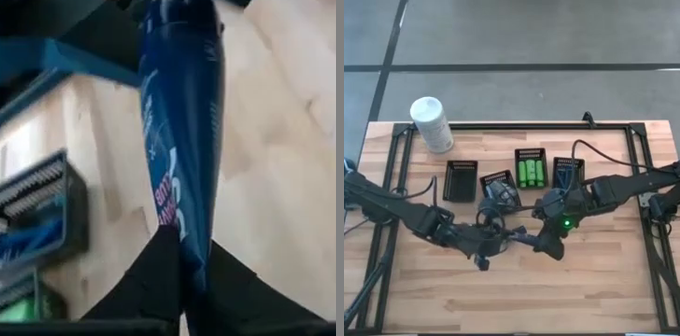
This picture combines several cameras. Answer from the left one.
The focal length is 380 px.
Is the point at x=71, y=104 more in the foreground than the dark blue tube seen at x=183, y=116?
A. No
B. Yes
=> A
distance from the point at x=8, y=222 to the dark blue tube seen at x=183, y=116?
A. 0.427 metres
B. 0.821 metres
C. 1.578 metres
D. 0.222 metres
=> A
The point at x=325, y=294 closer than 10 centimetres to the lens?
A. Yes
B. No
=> B
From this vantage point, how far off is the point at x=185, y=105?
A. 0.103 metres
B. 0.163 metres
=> A
